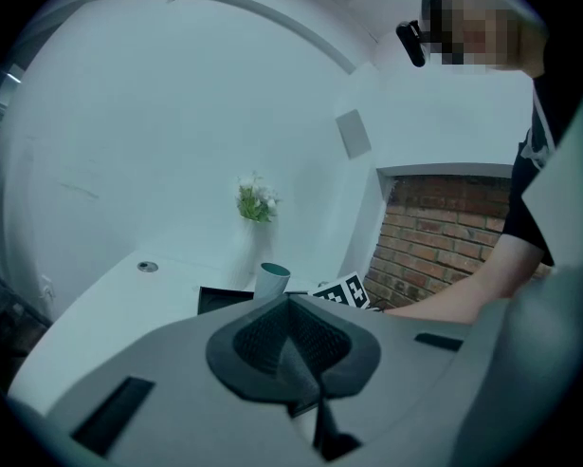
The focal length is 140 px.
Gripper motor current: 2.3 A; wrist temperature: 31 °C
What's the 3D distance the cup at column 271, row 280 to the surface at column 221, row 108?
~60.5 cm
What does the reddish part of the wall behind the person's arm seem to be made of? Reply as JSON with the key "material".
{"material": "brick"}
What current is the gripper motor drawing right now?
2.3 A
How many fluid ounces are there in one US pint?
There are 16 US fluid ounces in one US pint.
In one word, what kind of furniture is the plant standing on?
Table
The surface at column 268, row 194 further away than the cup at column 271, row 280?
yep
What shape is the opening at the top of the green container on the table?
Round
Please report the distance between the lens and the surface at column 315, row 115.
~56.4 cm
